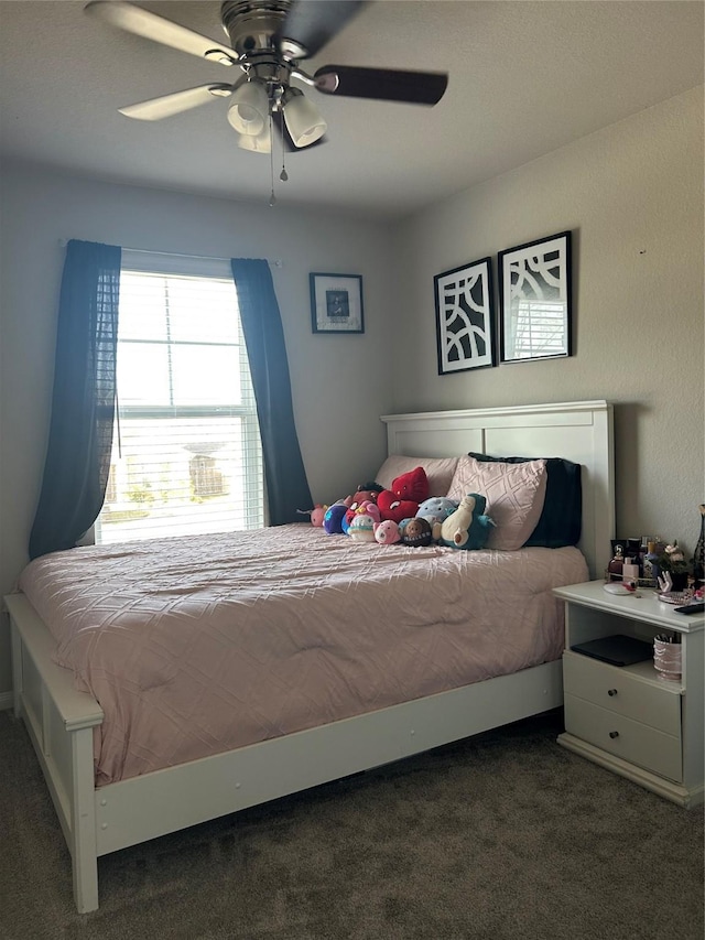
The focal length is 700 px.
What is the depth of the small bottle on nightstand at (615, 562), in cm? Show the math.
Edge pixels: (618, 543), (613, 581)
Real size ≈ 14.8 cm
Apparent size = √((618 − 613)² + (581 − 543)²) = 38 px
Distance = focal length × real size ÷ apparent size = 700 × 14.8 ÷ 38 = 272.6 cm
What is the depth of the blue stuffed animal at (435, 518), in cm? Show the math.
Edge pixels: (458, 500), (432, 539)
Real size ≈ 20.6 cm
Apparent size = √((458 − 432)² + (539 − 500)²) = 47 px
Distance = focal length × real size ÷ apparent size = 700 × 20.6 ÷ 47 = 306.8 cm
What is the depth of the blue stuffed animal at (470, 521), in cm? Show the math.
Edge pixels: (471, 493), (471, 550)
Real size ≈ 23.3 cm
Apparent size = 550 − 493 = 57 px
Distance = focal length × real size ÷ apparent size = 700 × 23.3 ÷ 57 = 286.1 cm
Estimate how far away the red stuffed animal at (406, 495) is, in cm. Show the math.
Edge pixels: (378, 510), (428, 485)
Real size ≈ 27.2 cm
Apparent size = √((428 − 378)² + (510 − 485)²) = 56 px
Distance = focal length × real size ÷ apparent size = 700 × 27.2 ÷ 56 = 340.0 cm
